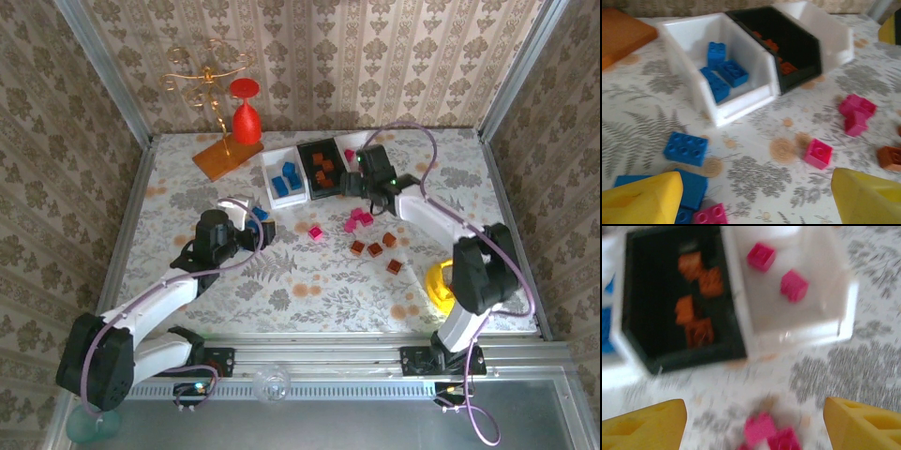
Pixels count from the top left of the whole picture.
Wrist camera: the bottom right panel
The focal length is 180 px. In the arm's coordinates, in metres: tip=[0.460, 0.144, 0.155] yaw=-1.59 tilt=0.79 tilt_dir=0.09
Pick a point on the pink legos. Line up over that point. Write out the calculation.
Pink legos: pixel (763, 434)
Spot straight below the gripper: (766, 404)
Offset right in the image ≈ -0.003 m
Offset up in the image ≈ -0.027 m
Image right, in the arm's axes = (cos(yaw), sin(yaw)) = (cos(-1.59), sin(-1.59)) = (-0.019, -1.000)
Image up, in the arm's axes = (-sin(yaw), cos(yaw)) = (1.000, -0.019)
Move = offset right * image right + offset up * image up = -0.003 * (-0.019, -1.000) + (-0.027) * (1.000, -0.019) = (-0.027, 0.004) m
Goal = tip + move = (0.460, 0.144) + (-0.027, 0.004) = (0.433, 0.148) m
Distance to move = sqrt((-0.027)^2 + 0.004^2) = 0.027 m
Lined up to begin with (within 0.02 m)? 0.027 >= 0.02, so no
